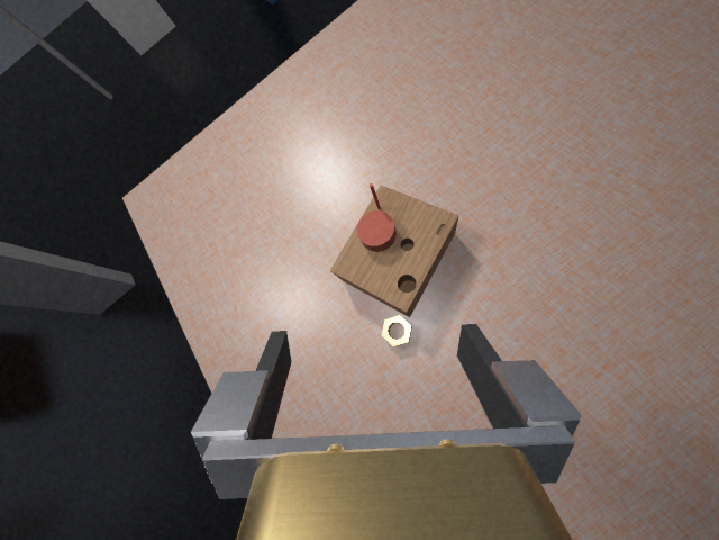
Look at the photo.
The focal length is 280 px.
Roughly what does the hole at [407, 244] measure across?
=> 0.019 metres
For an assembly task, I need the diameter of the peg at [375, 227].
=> 0.051 metres
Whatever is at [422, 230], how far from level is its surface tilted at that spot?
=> 0 deg
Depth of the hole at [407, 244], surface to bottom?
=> 0.022 metres
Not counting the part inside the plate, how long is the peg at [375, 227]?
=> 0.024 metres
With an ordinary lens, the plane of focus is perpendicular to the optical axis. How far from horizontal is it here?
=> 21 deg
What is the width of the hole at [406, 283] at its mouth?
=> 0.025 metres
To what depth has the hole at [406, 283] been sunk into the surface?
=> 0.034 metres
